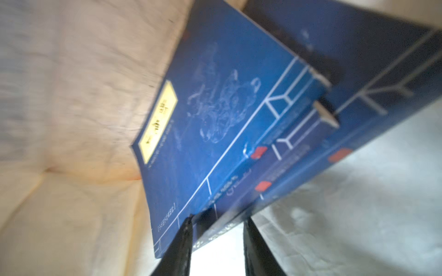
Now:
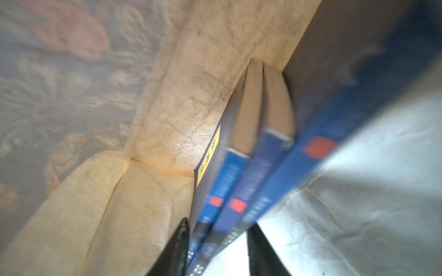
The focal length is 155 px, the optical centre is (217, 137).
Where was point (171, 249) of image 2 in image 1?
on the gripper
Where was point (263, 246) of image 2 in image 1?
on the gripper
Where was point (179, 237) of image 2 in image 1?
on the gripper
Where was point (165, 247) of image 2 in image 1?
on the gripper
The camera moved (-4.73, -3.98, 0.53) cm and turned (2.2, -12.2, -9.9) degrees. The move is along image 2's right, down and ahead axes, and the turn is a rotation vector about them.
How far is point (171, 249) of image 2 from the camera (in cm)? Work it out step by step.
Same point in image 1: it moves with the camera, so can't triangulate
Depth by eye: about 6.9 cm
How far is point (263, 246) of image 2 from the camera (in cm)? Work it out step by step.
Same point in image 1: it moves with the camera, so can't triangulate
Depth by eye: about 7.0 cm
